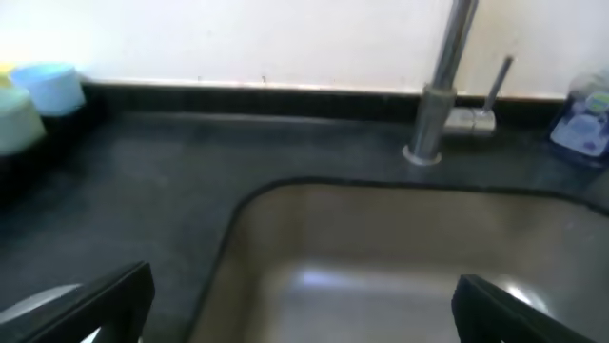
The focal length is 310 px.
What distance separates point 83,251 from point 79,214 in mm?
58

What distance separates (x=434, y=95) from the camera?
1.147 ft

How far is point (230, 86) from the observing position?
480 millimetres

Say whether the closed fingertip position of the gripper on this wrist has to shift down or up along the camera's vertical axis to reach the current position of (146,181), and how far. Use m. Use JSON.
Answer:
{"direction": "up", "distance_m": 0.026}

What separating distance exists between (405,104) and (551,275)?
288mm

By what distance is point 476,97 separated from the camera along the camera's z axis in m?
0.458

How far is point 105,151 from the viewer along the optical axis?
0.436m

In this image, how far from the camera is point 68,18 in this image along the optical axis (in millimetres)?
438

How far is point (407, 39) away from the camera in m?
0.427

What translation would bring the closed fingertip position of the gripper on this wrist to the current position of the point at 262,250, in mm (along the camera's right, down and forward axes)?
(-48, 54, 270)

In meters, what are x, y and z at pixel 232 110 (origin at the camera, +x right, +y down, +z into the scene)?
(-0.112, -0.101, 0.497)

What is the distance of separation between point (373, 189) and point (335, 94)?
167 millimetres

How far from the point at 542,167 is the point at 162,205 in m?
0.476

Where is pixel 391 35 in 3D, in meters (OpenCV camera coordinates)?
(0.122, -0.190, 0.425)

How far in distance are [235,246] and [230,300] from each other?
0.172ft

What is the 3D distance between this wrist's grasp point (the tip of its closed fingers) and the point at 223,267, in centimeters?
21.4

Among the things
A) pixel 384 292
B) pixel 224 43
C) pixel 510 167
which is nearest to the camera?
pixel 384 292

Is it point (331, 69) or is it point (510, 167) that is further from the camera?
point (331, 69)

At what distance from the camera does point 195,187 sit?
37.8 centimetres

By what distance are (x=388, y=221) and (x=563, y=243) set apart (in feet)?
0.683

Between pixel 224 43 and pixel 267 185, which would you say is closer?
pixel 267 185

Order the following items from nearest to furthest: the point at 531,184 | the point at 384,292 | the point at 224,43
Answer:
1. the point at 384,292
2. the point at 531,184
3. the point at 224,43

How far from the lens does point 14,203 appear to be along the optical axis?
0.354m

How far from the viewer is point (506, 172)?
393 mm

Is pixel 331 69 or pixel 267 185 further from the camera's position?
pixel 331 69

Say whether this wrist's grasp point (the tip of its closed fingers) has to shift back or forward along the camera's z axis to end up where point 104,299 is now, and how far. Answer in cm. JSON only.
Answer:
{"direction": "back", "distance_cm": 2.2}

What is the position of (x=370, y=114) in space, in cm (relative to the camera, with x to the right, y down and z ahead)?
(10.5, -9.2, 48.3)
